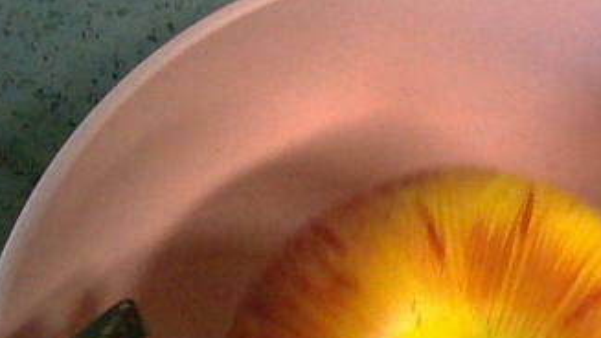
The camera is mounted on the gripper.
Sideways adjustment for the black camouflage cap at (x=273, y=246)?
I'd need a view that shows the black camouflage cap, and this one doesn't.
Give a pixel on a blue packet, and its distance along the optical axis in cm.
There isn't a blue packet in this view.
